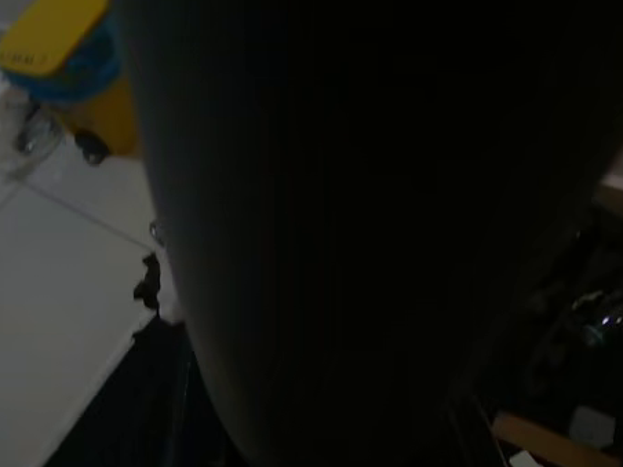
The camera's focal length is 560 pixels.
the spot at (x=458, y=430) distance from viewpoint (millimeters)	69
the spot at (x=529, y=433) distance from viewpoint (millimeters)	524
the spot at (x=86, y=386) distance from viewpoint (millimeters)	702
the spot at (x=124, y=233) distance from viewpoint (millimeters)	812
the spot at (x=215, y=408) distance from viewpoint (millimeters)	65
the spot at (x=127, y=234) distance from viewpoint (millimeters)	810
